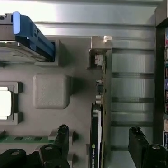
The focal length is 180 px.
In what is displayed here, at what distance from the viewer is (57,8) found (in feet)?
0.944

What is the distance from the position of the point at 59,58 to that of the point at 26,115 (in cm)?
10.8

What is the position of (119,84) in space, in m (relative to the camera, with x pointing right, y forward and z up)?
(0.059, 0.288, 0.000)

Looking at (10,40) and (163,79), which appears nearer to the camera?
(10,40)

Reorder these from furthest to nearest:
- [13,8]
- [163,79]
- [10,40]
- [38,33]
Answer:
[13,8] > [163,79] > [38,33] > [10,40]

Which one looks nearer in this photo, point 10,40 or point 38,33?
point 10,40

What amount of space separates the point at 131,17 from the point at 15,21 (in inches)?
8.39

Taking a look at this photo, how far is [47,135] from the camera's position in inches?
11.28

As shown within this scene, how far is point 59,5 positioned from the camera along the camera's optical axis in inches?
11.32

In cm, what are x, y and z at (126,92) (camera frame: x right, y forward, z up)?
(7.0, 28.8, -1.4)

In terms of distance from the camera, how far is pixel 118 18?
285mm

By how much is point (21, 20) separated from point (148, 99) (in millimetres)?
231

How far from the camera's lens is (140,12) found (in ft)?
0.930

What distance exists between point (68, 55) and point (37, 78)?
0.145 m

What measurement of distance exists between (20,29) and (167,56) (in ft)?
0.697

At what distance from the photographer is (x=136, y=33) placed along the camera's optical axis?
285mm

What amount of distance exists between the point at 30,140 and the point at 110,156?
13.0cm

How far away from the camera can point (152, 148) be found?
101 millimetres

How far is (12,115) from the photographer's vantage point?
0.899 ft

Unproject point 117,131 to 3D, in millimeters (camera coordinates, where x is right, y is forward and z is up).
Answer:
(56, 290, -77)

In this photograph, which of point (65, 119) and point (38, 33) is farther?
point (65, 119)

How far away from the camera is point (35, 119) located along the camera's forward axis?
0.940 ft

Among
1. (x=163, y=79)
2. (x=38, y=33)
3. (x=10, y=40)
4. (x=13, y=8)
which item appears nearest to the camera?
(x=10, y=40)
